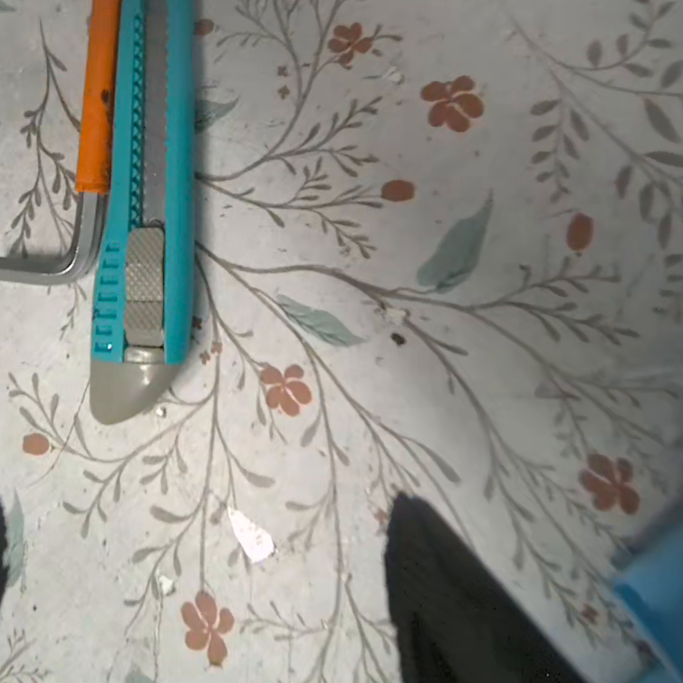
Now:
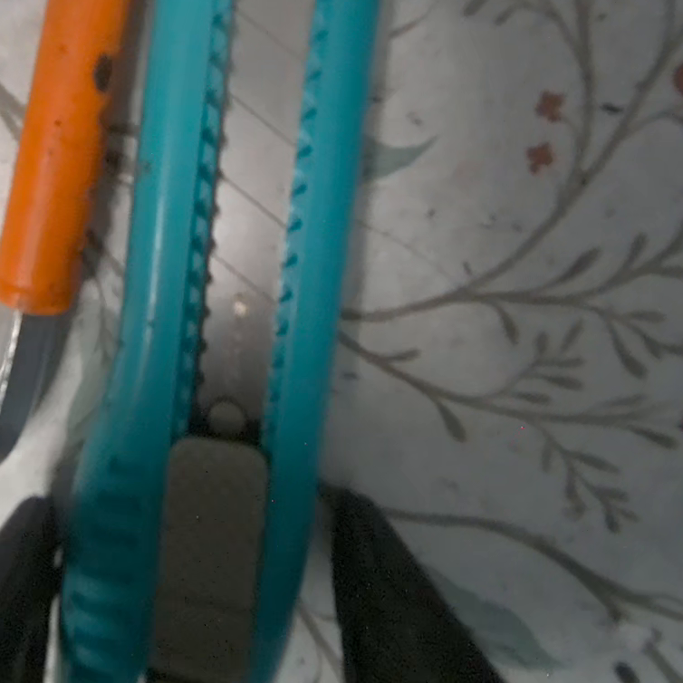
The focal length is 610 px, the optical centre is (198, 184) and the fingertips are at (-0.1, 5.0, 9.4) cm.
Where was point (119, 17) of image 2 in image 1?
[109, 77]
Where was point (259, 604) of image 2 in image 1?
[166, 297]
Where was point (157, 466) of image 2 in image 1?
[123, 244]
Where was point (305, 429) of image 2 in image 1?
[180, 215]
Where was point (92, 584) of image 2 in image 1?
[102, 306]
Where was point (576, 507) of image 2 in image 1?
[345, 249]
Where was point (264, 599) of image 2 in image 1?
[168, 295]
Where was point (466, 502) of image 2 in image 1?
[292, 258]
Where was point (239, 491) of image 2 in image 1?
[152, 245]
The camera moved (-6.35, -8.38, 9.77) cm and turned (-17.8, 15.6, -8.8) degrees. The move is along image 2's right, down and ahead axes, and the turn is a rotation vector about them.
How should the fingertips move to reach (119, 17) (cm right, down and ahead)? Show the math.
Match in image 1: (109, 77)
Lens distortion: small
Without the rotation = (109, 77) rotated by (17.8, -15.6, 8.8) degrees = (-58, -187)
Shift in y = -187 − 17 = -204 px
Pixels from centre = -187 − 184 = -371 px
Depth = (focal length × move down − pixels from centre × move ahead) ÷ shift = (610 × (-8.38) − (-371) × 9.77) ÷ (-204) = (-5111.8 − (-3624.67)) ÷ (-204) = -1487.13 ÷ (-204) = 7.3 cm
Right of the camera = (x − centre x) × depth ÷ focal length = (119 − 198) × 7.3 ÷ 610 = -0.9 cm
Down from the camera = (y − centre y) × depth ÷ focal length = (17 − 184) × 7.3 ÷ 610 = -2.0 cm
Offset = (right, down, depth) − fingertips = (-0.9, -2.0, 7.3) − (-0.1, 5.0, 9.4) = (-0.8, -7.0, -2.1) cm
Is that point where the fingertips would close? no
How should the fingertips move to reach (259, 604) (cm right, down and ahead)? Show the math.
Match in image 1: (166, 297)
Lens distortion: small
Without the rotation = (166, 297) rotated by (17.8, -15.6, 8.8) degrees = (-10, 86)
Shift in y = 86 − 604 = -518 px
Pixels from centre = 86 − 184 = -98 px
Depth = (focal length × move down − pixels from centre × move ahead) ÷ shift = (610 × (-8.38) − (-98) × 9.77) ÷ (-518) = (-5111.8 − (-957.46)) ÷ (-518) = -4154.34 ÷ (-518) = 8.0 cm
Right of the camera ≈ 0.8 cm
Down from the camera ≈ 5.2 cm
Offset = (right, down, depth) − fingertips = (0.8, 5.2, 8.0) − (-0.1, 5.0, 9.4) = (0.9, 0.2, -1.4) cm
Is that point where the fingertips would close? yes
